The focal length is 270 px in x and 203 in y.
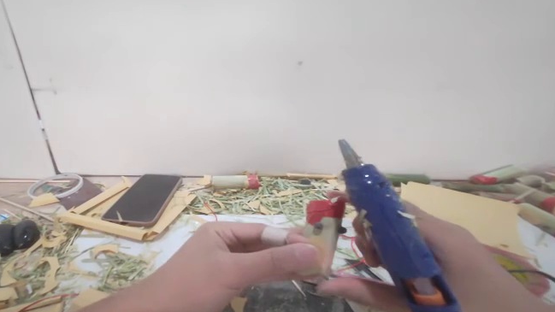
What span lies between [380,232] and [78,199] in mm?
425

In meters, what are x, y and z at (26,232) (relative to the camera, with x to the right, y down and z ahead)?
(-0.314, 0.129, 0.272)

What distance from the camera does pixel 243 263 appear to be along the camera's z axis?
0.523 ft

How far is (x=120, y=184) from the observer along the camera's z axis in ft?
1.378

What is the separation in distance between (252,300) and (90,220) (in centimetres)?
24.5

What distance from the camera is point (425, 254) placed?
0.150m

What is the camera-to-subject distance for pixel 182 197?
15.81 inches

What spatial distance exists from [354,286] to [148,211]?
0.284 metres

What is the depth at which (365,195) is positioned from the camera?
0.157 metres

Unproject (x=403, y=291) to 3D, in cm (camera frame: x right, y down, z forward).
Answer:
(6.2, 9.4, 15.8)

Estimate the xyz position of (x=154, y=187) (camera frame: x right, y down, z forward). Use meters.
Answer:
(-0.207, 0.071, 0.419)

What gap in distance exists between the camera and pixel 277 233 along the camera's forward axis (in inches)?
7.32

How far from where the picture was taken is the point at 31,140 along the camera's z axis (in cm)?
37.4

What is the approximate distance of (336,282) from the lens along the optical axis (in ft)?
0.583

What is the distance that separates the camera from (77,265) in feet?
0.831

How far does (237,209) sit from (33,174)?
386 mm
